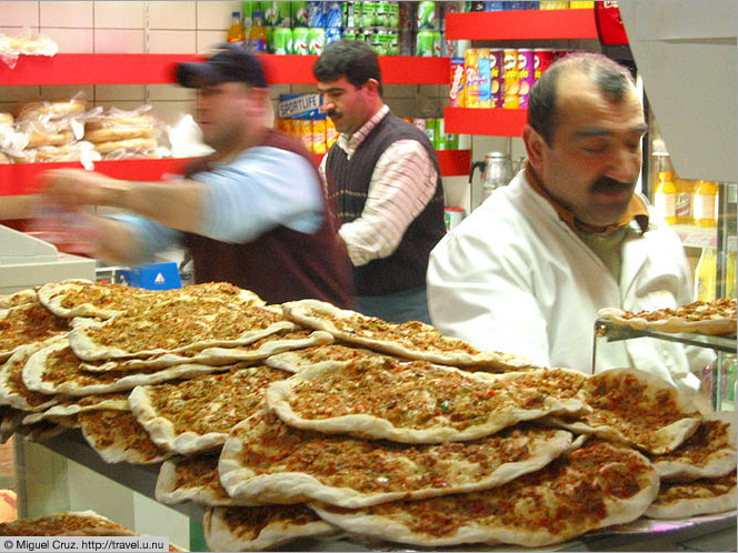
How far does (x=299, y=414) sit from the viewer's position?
51.2 inches

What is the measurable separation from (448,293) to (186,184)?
26.2 inches

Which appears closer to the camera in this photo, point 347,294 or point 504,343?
point 504,343

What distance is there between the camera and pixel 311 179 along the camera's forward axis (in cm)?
242

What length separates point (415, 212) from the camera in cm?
346

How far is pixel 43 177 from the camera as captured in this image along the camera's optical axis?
7.11ft

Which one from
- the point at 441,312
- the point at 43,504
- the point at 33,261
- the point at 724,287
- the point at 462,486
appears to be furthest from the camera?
the point at 724,287

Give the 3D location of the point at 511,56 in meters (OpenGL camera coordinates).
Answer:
(0.68, 1.05, -4.62)

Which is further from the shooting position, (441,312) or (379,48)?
(379,48)

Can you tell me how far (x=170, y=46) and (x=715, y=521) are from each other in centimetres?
454

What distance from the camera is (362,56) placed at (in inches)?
139

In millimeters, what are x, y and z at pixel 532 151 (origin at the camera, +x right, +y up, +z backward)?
(403, 307, -2379)

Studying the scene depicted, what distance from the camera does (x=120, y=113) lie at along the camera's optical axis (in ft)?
15.5

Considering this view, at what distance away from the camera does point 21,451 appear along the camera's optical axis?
6.18 feet

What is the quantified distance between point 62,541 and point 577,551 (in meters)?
0.79

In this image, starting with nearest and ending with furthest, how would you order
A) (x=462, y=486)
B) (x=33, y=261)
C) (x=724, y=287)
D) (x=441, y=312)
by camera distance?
(x=462, y=486)
(x=441, y=312)
(x=33, y=261)
(x=724, y=287)

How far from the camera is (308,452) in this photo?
4.10 ft

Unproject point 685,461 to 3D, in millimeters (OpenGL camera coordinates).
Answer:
(417, -244, -1276)

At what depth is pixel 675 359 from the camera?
1896 millimetres

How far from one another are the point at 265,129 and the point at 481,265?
0.67 metres

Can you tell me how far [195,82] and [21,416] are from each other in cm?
110

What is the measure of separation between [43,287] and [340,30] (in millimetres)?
3276
